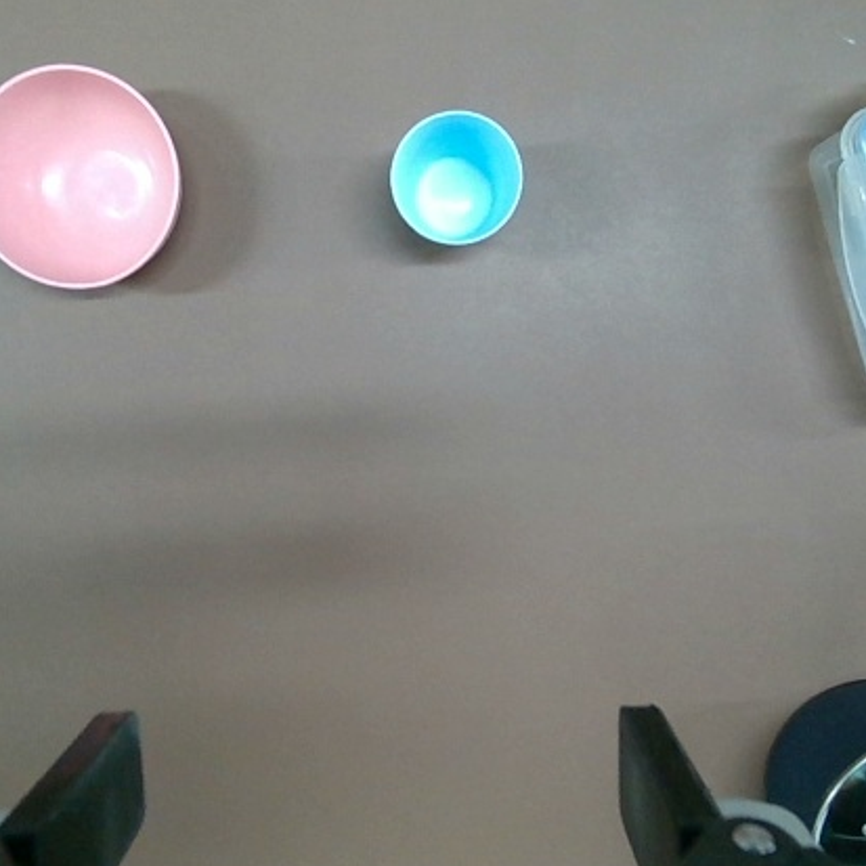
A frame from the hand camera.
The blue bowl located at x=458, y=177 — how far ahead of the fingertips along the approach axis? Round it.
About 0.40 m.
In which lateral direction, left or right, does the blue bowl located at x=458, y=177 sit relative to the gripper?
I'm going with right.
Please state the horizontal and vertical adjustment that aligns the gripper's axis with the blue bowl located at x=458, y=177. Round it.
You'd move 0.03 m right and 0.18 m up.
